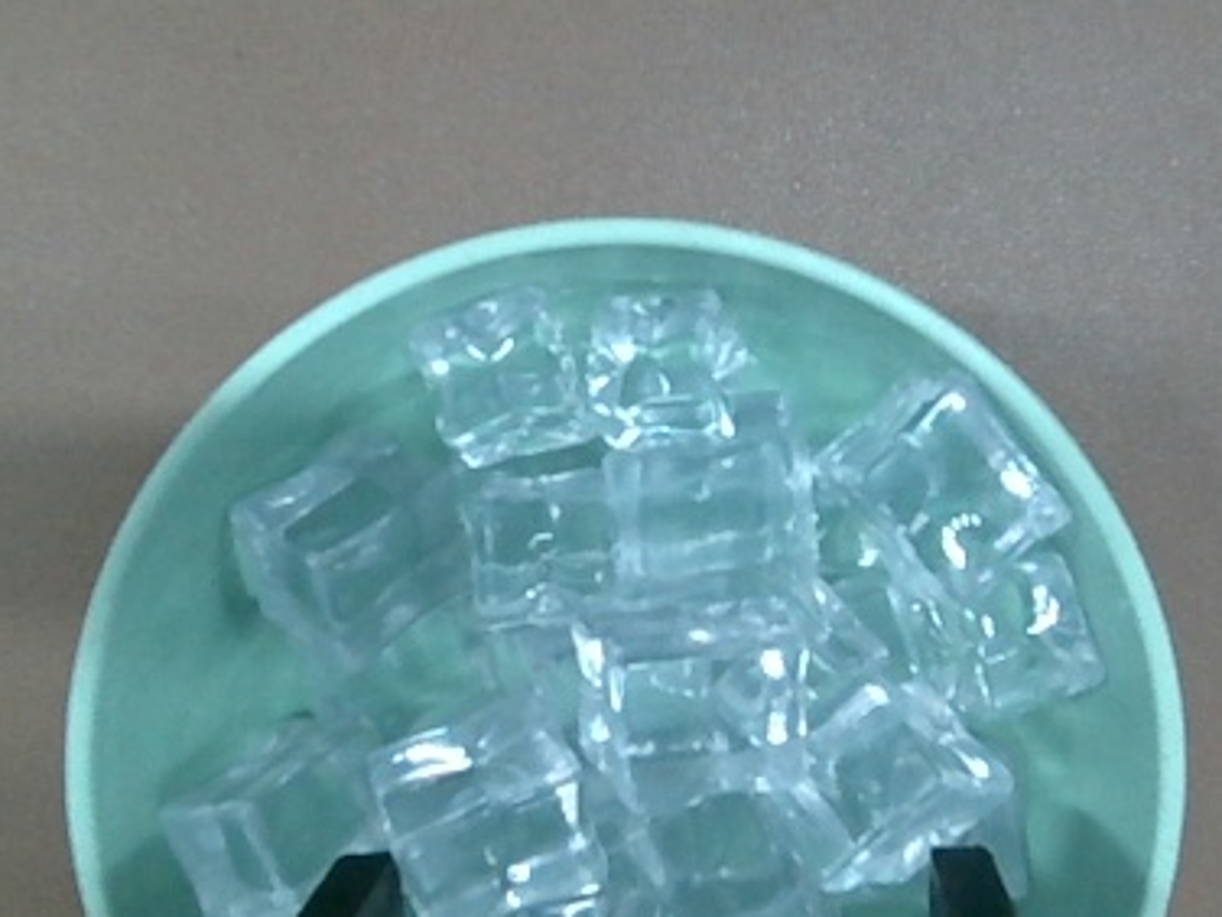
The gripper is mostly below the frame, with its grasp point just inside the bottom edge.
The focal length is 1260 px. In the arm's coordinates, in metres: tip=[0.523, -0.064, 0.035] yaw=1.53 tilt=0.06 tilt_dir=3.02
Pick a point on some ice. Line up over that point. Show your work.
Ice: pixel (661, 700)
Where the gripper would land: (667, 883)
Error right in the picture ≈ -0.001 m
Error up in the picture ≈ 0.025 m
Picture right, in the arm's axes = (cos(yaw), sin(yaw)) = (cos(1.53), sin(1.53)) = (0.041, 0.999)
Picture up, in the arm's axes = (-sin(yaw), cos(yaw)) = (-0.999, 0.041)
Move = error right × picture right + error up × picture up = -0.001 × (0.041, 0.999) + 0.025 × (-0.999, 0.041) = (-0.025, 0.000) m
Goal = tip + move = (0.523, -0.064) + (-0.025, 0.000) = (0.498, -0.064) m
Length of the move = √((-0.025)² + 0.000²) = 0.025 m
Lined up before the move (within 0.02 m)? 0.025 ≥ 0.02, so no
